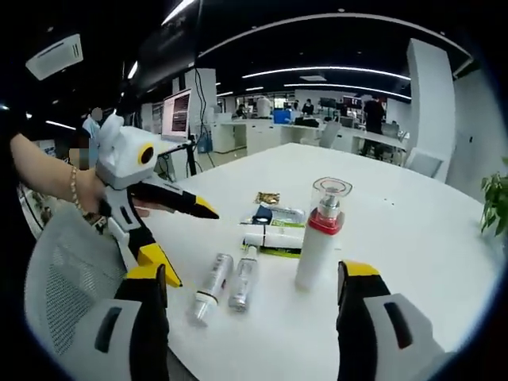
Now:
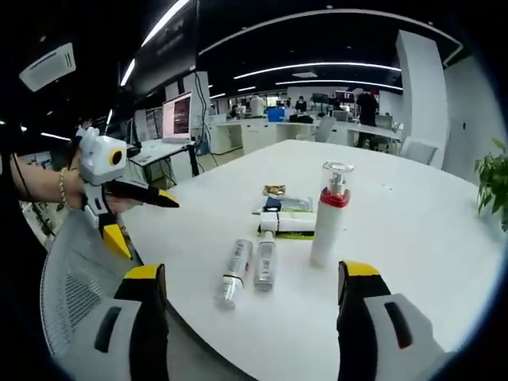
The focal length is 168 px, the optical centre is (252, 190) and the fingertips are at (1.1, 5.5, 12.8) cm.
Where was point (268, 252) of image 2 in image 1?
[247, 271]
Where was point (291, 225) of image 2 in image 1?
[278, 241]
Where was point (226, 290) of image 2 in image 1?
[199, 308]
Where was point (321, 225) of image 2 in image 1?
[309, 250]
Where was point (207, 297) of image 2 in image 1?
[179, 312]
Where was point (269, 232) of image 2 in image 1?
[253, 248]
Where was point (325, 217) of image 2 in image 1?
[313, 243]
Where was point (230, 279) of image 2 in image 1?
[204, 296]
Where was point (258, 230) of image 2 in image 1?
[243, 243]
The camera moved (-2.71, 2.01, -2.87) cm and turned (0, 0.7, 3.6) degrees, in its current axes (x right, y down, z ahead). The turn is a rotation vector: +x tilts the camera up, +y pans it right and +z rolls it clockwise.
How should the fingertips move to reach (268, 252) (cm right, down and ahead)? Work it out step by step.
Same point in image 1: (247, 271)
Lens distortion: too large to triangulate
Estimated depth ~ 25.9 cm
Right of the camera ~ 2.6 cm
Down from the camera ~ 10.0 cm
From the fingertips = (right, down, depth) - fingertips = (2.6, 10.0, 25.9) - (1.1, 5.5, 12.8) = (1.5, 4.5, 13.1) cm
Between the fingers? no
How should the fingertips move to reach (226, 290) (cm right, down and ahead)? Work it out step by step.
Same point in image 1: (199, 308)
Lens distortion: too large to triangulate
Estimated depth ~ 20.2 cm
Right of the camera ~ -3.5 cm
Down from the camera ~ 13.8 cm
From the fingertips = (right, down, depth) - fingertips = (-3.5, 13.8, 20.2) - (1.1, 5.5, 12.8) = (-4.6, 8.3, 7.4) cm
Between the fingers? no
